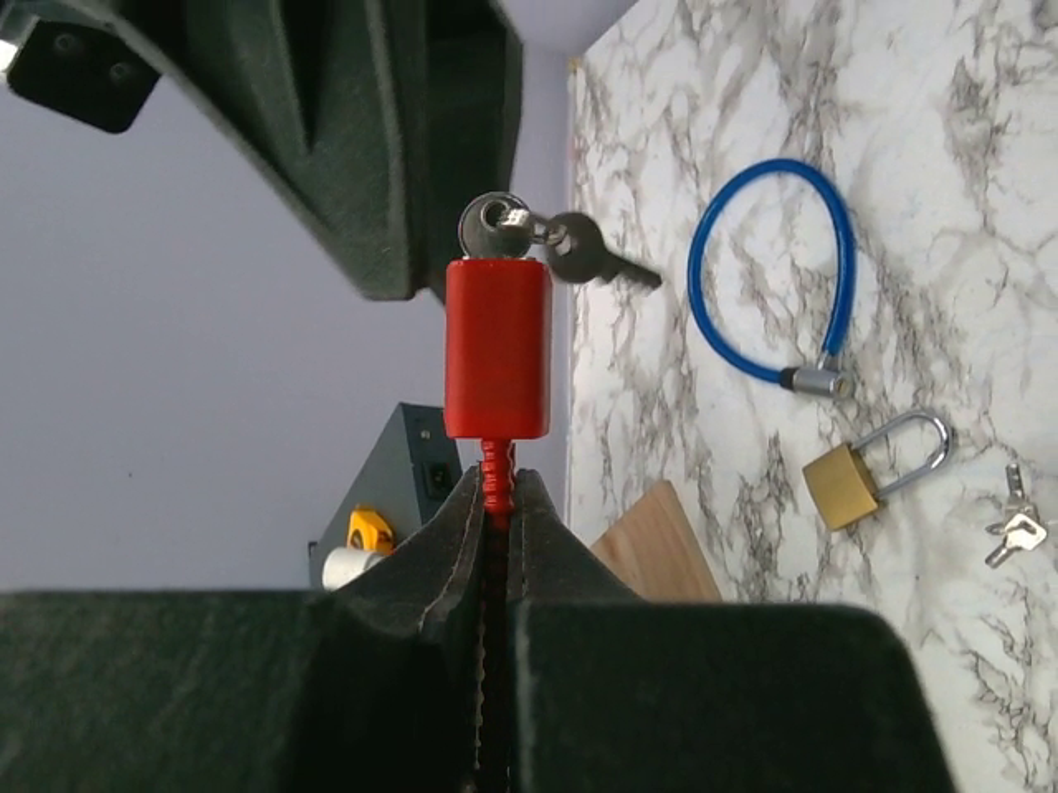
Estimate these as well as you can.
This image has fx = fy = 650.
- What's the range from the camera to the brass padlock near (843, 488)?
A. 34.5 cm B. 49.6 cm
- B
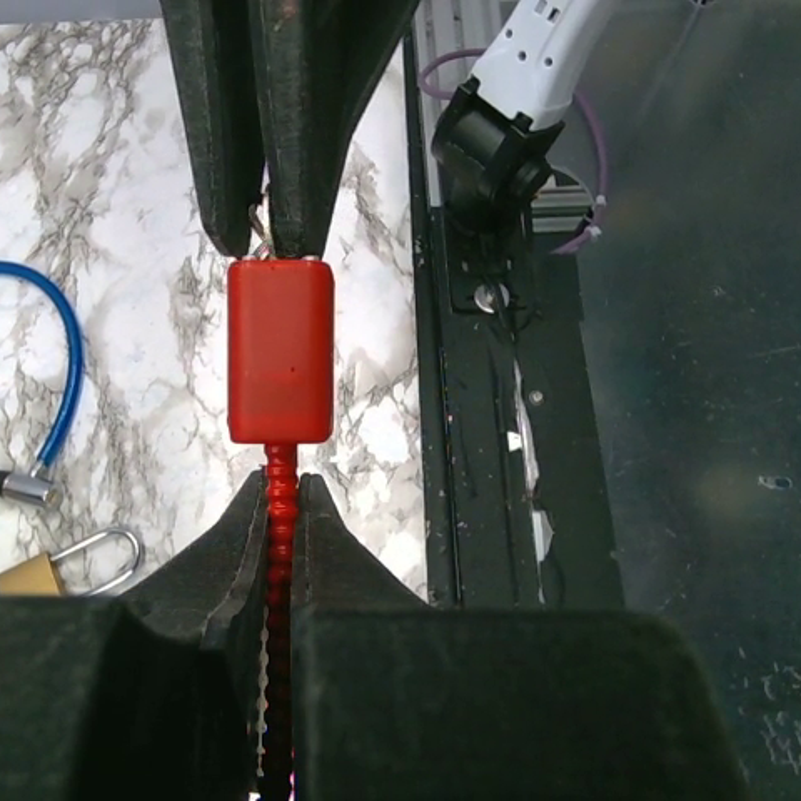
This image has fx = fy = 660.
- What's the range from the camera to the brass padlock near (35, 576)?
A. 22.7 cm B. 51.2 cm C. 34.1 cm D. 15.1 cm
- B
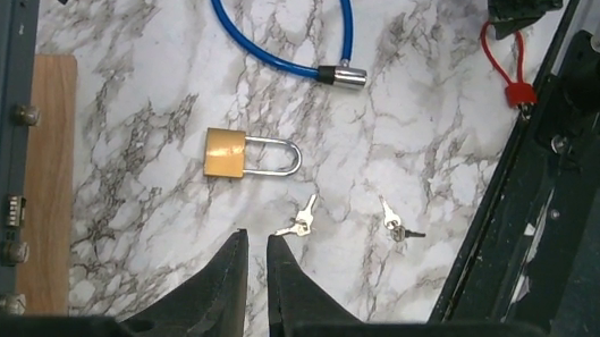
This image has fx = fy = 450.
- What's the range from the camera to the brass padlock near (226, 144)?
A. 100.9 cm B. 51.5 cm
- B
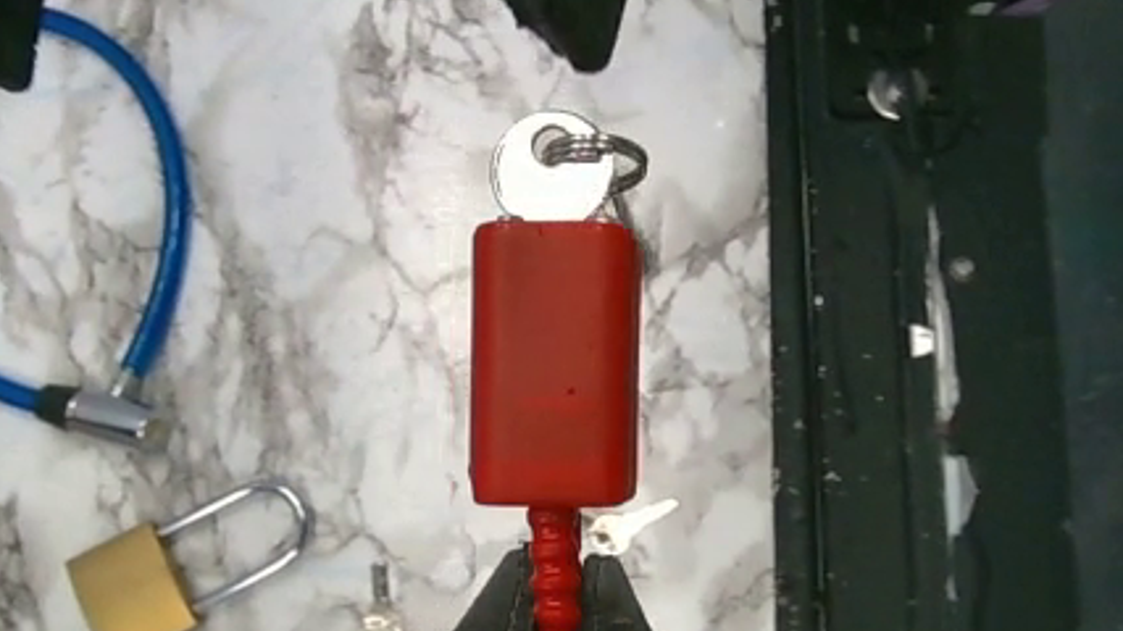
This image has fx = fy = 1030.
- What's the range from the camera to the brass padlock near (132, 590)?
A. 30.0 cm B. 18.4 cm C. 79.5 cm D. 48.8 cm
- D
